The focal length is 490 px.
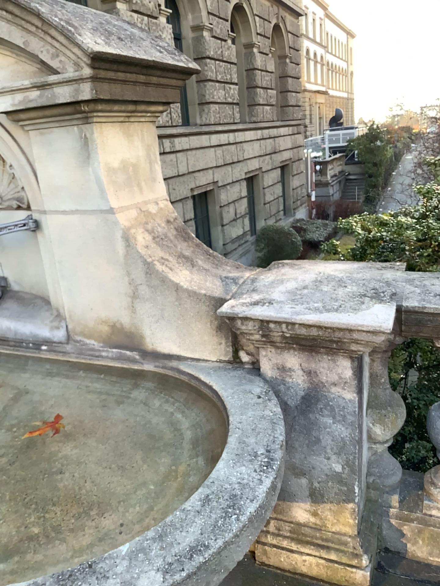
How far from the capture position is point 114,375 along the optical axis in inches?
81.1

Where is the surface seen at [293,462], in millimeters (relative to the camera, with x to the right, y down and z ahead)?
(265, 628, 1748)

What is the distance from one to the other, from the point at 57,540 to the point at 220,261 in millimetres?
1212

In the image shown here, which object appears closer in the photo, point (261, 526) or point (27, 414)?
point (261, 526)

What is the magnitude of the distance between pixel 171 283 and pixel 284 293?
403mm

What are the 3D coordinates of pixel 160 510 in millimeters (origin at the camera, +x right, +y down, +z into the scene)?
(-133, 510, 1116)

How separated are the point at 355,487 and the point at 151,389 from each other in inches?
33.0

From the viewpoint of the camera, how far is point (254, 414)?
4.71 ft

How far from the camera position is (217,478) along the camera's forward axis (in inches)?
47.0

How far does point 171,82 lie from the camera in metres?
1.87

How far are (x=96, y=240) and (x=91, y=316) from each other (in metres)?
0.32

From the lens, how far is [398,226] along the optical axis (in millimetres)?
2529

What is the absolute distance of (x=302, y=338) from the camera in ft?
4.99

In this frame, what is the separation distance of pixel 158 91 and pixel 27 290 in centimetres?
108

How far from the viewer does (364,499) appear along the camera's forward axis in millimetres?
1876

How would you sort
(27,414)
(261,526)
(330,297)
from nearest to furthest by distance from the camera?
(261,526), (330,297), (27,414)

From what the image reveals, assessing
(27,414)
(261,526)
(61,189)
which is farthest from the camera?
(27,414)

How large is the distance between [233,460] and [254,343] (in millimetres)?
470

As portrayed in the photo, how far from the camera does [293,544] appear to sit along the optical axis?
1.82 meters

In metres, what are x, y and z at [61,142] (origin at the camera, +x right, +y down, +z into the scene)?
(-0.56, -0.51, 1.74)

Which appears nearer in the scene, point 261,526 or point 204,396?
point 261,526

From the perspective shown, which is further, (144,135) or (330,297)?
(144,135)

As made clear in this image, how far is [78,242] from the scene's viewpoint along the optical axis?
187 cm
